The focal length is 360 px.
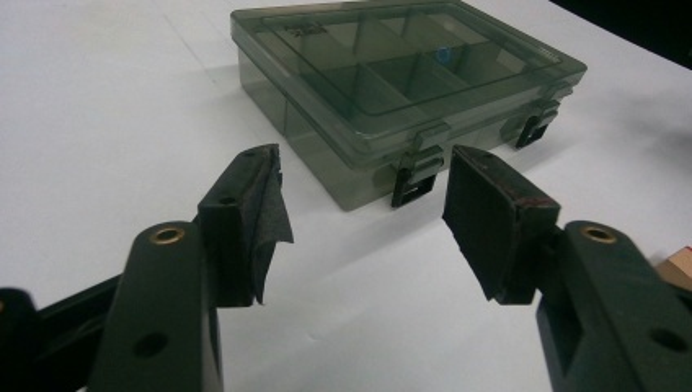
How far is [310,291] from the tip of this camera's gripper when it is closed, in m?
0.063

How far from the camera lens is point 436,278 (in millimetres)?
163

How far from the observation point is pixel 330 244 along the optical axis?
166mm

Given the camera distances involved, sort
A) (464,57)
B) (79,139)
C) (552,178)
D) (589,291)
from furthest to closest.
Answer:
(464,57), (552,178), (79,139), (589,291)

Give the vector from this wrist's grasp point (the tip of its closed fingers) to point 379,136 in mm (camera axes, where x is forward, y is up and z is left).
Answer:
(40, 20, -9)

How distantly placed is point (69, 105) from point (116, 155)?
0.172 ft

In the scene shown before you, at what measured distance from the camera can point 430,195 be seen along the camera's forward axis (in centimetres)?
20.1

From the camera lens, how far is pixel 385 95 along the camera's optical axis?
0.188m

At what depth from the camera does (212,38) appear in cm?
27.4

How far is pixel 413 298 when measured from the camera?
0.508ft

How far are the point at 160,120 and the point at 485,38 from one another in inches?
9.50

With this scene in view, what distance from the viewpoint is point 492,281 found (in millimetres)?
88

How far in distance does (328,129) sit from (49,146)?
0.458 feet

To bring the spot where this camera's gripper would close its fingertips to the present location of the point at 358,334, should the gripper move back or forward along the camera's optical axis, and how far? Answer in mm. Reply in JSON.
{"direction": "forward", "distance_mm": 32}

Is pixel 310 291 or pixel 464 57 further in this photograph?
pixel 464 57

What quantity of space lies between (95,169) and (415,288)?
0.162m

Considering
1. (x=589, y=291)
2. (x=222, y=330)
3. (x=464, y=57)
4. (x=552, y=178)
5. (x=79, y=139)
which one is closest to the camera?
(x=589, y=291)

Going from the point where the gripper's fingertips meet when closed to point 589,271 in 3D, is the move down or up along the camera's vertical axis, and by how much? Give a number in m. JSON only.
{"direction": "down", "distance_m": 0.018}

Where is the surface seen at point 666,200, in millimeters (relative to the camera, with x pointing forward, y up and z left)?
(242, -2, -221)

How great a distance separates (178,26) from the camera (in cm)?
27.7

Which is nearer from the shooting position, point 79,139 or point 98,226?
point 98,226

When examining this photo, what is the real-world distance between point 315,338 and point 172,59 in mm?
214

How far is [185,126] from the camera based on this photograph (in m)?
0.201

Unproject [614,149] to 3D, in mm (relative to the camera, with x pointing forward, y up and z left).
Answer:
(276, 37, -210)

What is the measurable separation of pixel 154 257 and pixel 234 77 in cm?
20.3

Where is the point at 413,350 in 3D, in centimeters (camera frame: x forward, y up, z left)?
(13.9, -6.1, -2.6)

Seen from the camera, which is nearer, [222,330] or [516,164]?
[222,330]
